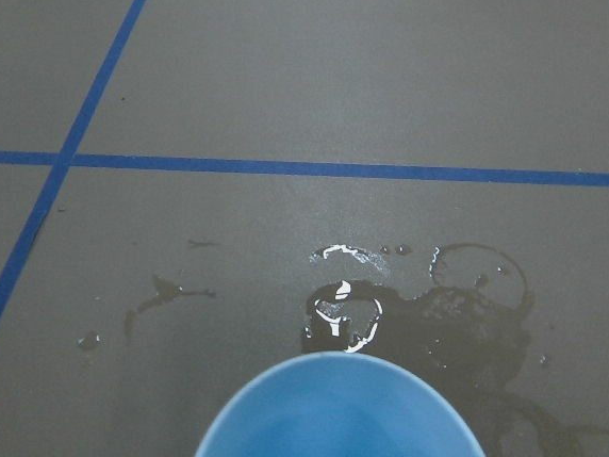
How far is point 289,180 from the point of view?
284mm

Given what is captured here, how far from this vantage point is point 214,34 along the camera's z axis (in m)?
0.364

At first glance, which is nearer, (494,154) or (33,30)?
(494,154)

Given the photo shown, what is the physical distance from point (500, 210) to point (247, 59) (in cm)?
20.0

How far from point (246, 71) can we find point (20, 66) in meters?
0.160

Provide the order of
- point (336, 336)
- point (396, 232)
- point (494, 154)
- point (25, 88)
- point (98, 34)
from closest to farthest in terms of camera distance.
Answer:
1. point (336, 336)
2. point (396, 232)
3. point (494, 154)
4. point (25, 88)
5. point (98, 34)

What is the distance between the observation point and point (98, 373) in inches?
8.56

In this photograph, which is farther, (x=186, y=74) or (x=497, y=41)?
(x=497, y=41)

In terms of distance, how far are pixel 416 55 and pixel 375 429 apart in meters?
0.272

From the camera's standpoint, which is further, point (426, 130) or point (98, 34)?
point (98, 34)

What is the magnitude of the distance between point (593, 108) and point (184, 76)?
0.899 ft

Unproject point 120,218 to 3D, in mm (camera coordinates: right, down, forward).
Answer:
(-100, -5, 266)

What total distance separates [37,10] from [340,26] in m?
0.240

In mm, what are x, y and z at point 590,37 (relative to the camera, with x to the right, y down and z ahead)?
(215, -143, 369)

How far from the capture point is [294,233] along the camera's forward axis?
0.860 ft

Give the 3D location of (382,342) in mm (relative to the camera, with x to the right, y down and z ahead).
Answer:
(36, 52, 229)

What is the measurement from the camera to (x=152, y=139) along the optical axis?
301 mm

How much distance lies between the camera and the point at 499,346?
229mm

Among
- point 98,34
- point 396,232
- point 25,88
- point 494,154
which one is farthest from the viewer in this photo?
point 98,34

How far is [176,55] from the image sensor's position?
0.348m

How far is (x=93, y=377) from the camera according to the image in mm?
216

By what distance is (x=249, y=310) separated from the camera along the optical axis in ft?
0.776

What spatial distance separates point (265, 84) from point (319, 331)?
18.1cm
